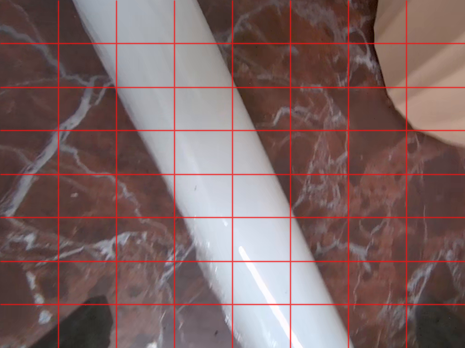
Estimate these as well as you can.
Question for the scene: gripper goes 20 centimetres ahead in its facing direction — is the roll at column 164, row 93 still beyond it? No
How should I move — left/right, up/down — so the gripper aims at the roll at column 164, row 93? 4.4 centimetres to the left, 4.0 centimetres up
